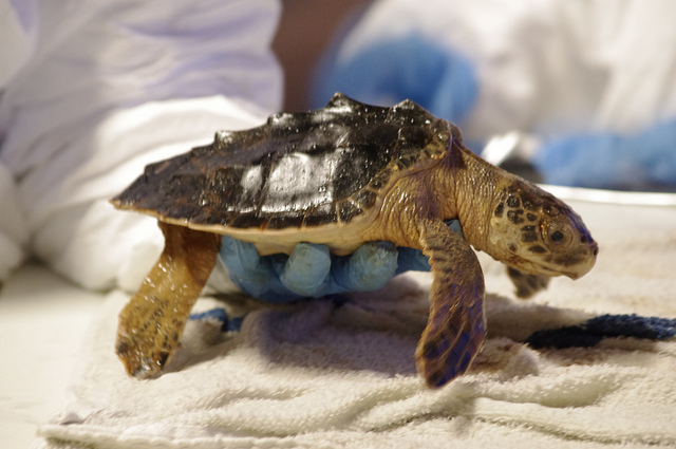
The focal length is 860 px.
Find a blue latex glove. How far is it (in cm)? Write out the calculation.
Location: (316, 268)
Edges: (229, 273), (462, 230)
Apparent size = sqrt((462 - 229)^2 + (273 - 230)^2) = 237 px
True size: about 11.7 cm
Depth = focal length * true size / apparent size = 860 * 11.7 / 237 = 42.5 cm
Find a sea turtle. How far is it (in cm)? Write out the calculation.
Location: (343, 212)
Edges: (119, 208), (576, 217)
Apparent size = sqrt((576 - 119)^2 + (217 - 208)^2) = 457 px
True size: about 21.7 cm
Depth = focal length * true size / apparent size = 860 * 21.7 / 457 = 40.8 cm
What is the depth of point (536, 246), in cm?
40.6
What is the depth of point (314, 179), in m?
0.405
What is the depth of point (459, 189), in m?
0.421
